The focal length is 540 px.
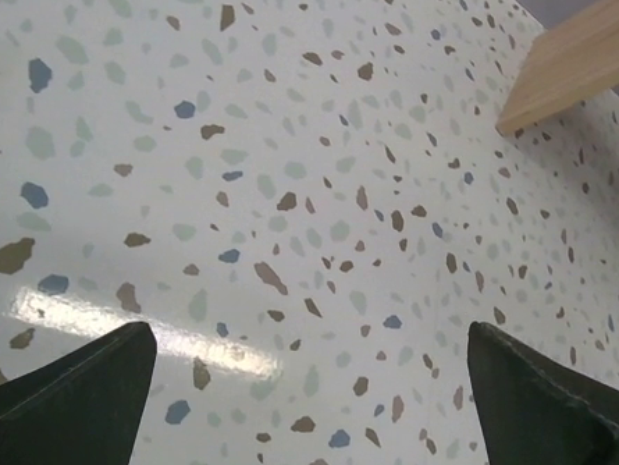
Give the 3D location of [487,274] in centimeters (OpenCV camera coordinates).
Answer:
(17.2, 4.1, 51.5)

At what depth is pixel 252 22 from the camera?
42.7 centimetres

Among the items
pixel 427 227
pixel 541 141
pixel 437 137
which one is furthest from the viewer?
pixel 541 141

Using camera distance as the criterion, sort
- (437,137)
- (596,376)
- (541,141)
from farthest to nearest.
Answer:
(541,141) > (596,376) > (437,137)

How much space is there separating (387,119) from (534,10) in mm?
367

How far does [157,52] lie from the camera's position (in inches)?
14.67

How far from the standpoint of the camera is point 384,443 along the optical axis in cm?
39.6

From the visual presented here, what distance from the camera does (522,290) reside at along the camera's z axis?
0.542 metres

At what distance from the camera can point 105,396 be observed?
0.119 m

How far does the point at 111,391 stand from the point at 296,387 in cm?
25.6

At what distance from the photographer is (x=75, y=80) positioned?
336mm

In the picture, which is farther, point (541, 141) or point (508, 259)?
point (541, 141)

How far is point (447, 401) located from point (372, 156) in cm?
21.6

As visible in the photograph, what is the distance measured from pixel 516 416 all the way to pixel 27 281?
0.266m

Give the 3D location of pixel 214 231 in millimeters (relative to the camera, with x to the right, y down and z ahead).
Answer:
(-62, 0, 362)

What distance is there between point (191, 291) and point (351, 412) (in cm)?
14.6

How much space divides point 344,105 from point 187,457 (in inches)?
11.70

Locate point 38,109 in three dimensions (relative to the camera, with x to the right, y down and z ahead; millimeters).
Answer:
(-155, -70, 319)

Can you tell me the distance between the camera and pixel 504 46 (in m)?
0.641

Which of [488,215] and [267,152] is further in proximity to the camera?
[488,215]

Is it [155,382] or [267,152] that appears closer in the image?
[155,382]

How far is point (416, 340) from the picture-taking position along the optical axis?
440 millimetres

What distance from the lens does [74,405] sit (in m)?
0.105
